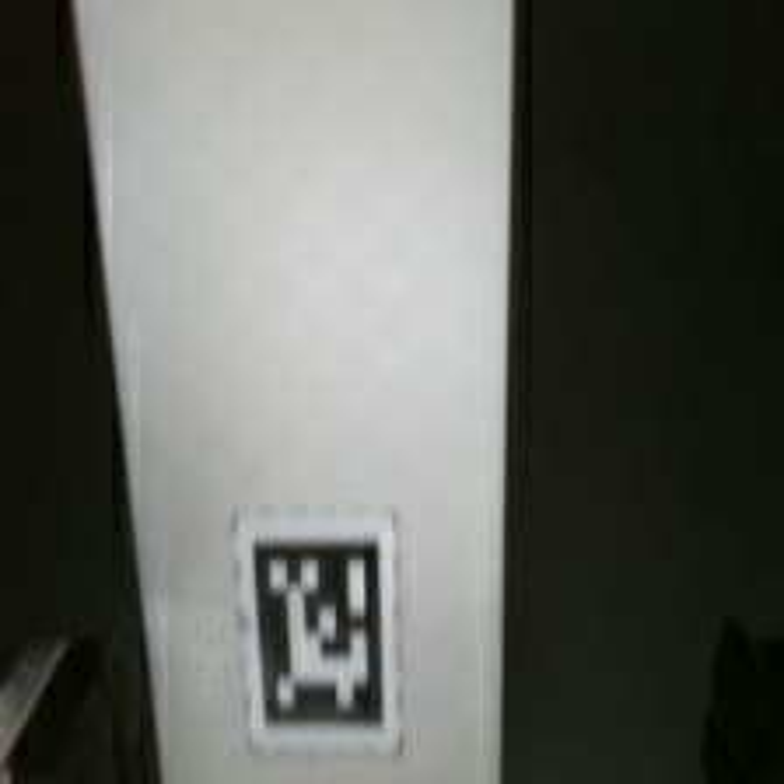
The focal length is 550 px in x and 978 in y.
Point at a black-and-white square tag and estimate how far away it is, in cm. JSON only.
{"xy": [316, 589], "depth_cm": 8.8}
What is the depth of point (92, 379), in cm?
11.7
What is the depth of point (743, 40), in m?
0.10
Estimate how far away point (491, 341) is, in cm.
7.9
